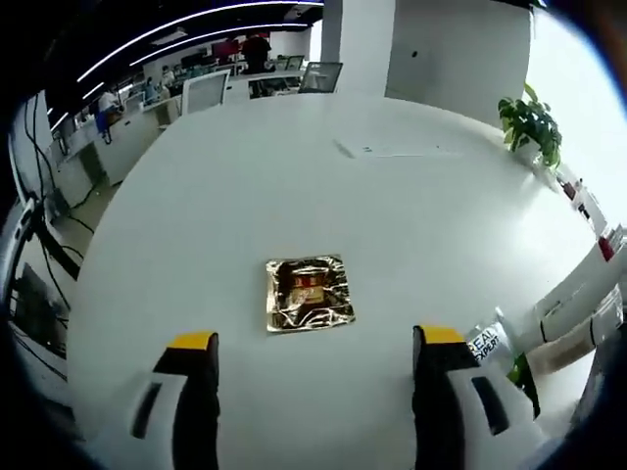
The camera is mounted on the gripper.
How much distance separates the camera from the gold foil sachet?

About 15.0 cm.

In the real world, how wide is the gold foil sachet?

About 6.2 cm.

